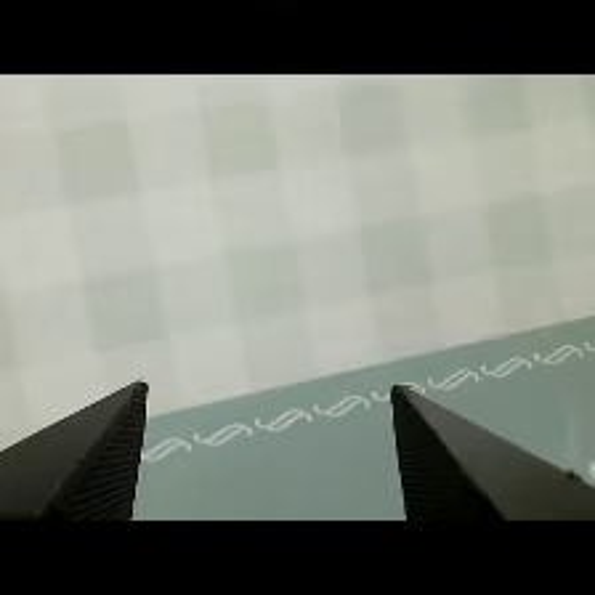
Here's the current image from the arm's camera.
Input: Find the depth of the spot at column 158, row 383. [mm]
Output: 341
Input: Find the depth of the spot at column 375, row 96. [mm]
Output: 358
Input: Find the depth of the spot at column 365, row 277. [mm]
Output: 360
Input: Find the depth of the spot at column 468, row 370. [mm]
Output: 371
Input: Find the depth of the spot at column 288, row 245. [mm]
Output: 352
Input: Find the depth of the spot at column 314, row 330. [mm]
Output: 355
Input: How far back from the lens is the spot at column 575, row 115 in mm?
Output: 379
